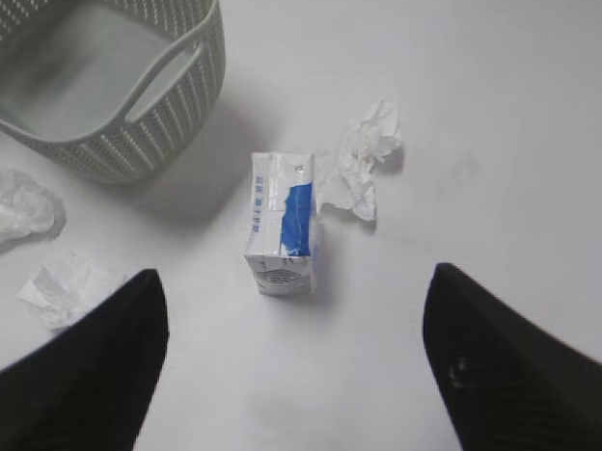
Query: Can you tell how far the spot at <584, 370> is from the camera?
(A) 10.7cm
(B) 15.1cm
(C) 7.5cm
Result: C
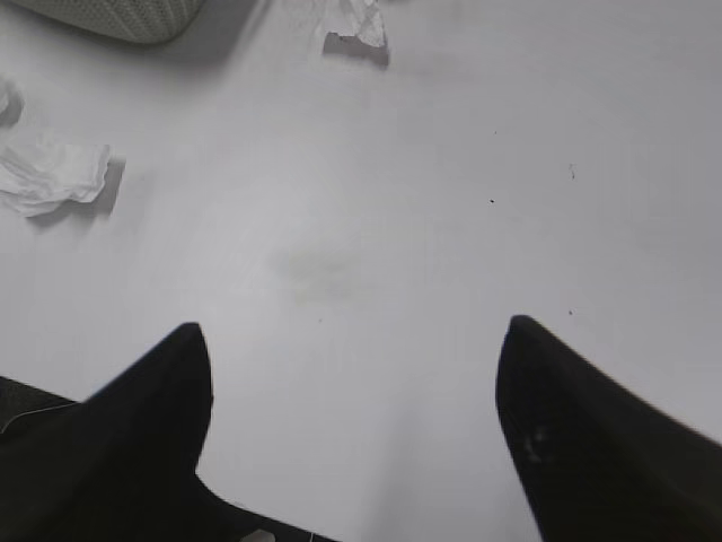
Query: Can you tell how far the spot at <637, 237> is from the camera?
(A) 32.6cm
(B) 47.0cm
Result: A
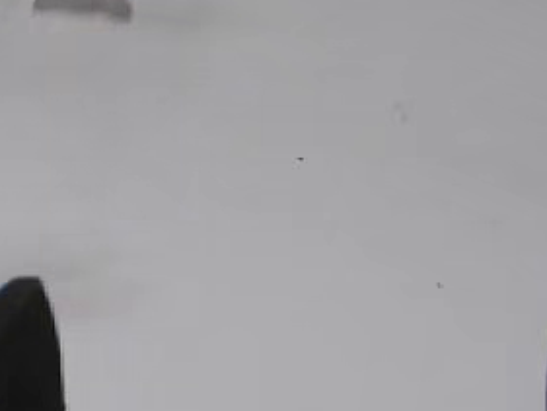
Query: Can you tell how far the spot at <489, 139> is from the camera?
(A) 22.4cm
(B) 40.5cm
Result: B
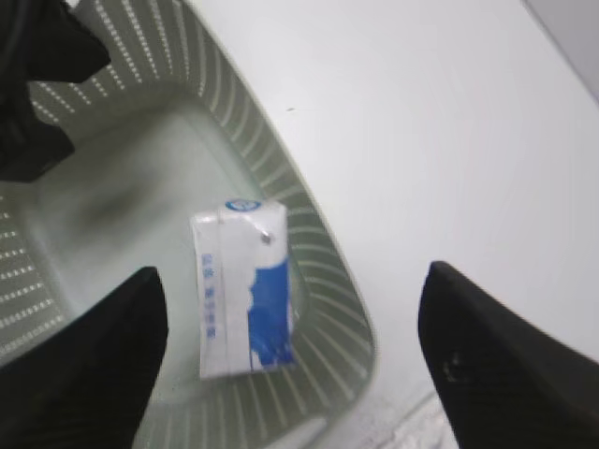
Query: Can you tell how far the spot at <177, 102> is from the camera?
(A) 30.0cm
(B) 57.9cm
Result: A
